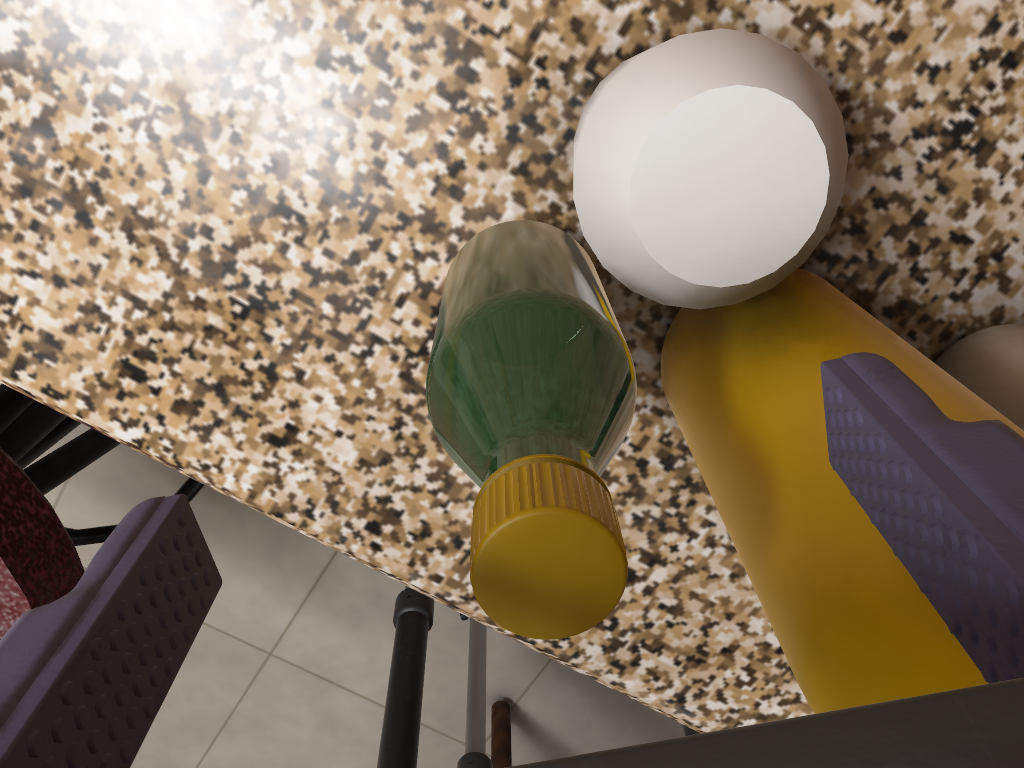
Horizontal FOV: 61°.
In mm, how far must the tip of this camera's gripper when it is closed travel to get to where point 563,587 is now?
35

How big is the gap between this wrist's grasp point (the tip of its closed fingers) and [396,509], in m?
0.253

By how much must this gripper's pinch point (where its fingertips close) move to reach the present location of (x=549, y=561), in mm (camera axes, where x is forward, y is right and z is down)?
(20, 9, 19)

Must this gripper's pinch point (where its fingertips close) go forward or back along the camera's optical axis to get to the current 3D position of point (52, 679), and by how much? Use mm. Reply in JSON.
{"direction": "back", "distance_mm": 43}

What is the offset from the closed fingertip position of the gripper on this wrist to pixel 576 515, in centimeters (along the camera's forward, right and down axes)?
(1.6, 1.4, 0.9)

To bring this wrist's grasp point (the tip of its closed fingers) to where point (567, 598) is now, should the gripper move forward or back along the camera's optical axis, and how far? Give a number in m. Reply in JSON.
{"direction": "forward", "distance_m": 0.023}

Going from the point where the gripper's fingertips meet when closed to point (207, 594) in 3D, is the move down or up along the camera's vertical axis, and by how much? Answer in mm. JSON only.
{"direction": "down", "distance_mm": 20}

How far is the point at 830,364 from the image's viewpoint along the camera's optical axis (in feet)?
0.462

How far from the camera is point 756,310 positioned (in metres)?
0.306

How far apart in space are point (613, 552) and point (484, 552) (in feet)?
0.084

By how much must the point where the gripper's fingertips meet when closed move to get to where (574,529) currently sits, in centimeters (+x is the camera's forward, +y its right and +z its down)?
(1.7, 1.3, 1.2)

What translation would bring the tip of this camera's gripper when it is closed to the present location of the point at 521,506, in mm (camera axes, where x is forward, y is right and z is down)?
(18, 3, 8)

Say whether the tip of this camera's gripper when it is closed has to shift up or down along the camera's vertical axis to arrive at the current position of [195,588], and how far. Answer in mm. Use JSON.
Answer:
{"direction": "down", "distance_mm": 19}

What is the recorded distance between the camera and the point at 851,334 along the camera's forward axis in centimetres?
26.8

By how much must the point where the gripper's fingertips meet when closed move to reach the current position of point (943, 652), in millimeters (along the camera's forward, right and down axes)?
(14, 84, 35)

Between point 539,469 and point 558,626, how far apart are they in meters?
0.032

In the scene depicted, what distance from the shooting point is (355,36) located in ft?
1.048

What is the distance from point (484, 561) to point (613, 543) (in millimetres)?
26

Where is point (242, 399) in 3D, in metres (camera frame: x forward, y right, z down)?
(0.374, -0.117, 0.007)

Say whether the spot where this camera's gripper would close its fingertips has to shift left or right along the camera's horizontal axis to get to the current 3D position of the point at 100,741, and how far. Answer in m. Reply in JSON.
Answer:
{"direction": "left", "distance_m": 0.053}
